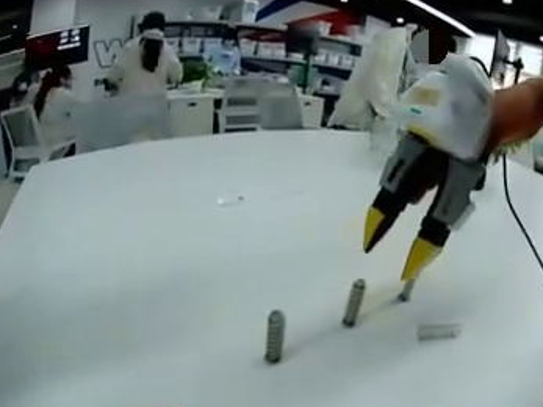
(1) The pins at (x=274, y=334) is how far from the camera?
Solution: It's roughly 27 cm from the lens.
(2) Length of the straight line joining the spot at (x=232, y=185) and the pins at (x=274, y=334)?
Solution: It comes to 48 cm.
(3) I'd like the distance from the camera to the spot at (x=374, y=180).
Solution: Roughly 83 cm from the viewpoint.
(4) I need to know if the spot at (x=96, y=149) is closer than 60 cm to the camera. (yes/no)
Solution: no
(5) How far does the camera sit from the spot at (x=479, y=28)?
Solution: Somewhere near 473 cm.
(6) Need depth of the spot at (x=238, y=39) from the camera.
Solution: It's about 531 cm away.
